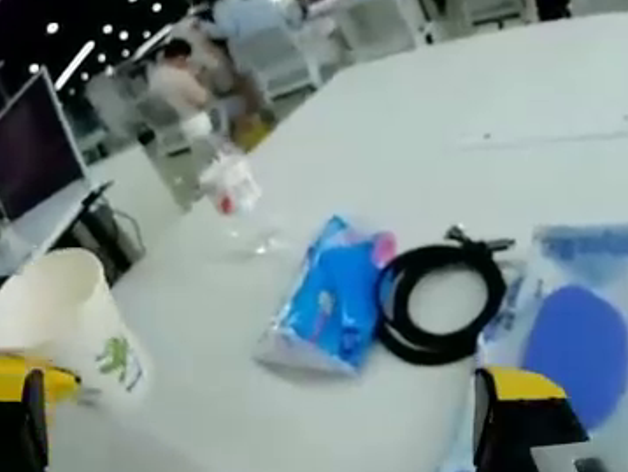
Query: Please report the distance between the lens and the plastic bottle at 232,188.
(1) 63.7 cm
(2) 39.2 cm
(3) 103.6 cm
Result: 2
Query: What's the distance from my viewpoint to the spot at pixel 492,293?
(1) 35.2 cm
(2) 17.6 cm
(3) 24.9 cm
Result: 3
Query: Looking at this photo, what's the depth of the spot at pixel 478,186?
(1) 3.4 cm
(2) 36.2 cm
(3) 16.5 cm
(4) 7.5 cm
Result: 2
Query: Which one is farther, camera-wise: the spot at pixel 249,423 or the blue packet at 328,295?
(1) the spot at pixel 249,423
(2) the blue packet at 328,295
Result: 2
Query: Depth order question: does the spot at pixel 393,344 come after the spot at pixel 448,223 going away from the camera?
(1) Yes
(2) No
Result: 2
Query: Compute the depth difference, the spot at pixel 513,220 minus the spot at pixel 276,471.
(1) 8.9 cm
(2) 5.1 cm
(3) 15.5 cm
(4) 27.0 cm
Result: 1
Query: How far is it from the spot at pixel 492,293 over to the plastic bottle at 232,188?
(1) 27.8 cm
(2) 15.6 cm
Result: 1
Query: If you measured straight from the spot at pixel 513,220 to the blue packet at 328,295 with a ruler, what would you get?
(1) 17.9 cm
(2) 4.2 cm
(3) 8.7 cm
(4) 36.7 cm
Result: 1
